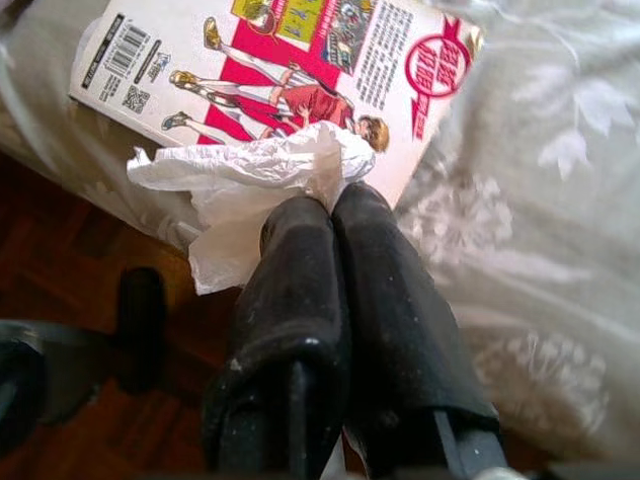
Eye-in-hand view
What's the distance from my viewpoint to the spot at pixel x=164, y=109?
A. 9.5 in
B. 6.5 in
A. 9.5 in
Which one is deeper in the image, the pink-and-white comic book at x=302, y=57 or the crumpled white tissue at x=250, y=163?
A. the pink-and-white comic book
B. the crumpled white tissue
A. the pink-and-white comic book
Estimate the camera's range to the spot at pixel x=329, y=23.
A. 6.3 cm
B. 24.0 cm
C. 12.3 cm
B. 24.0 cm
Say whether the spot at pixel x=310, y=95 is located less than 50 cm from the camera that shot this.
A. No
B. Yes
B. Yes
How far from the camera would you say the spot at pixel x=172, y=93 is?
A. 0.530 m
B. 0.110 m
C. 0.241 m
C. 0.241 m
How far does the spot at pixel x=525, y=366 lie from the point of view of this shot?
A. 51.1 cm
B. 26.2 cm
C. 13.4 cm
B. 26.2 cm
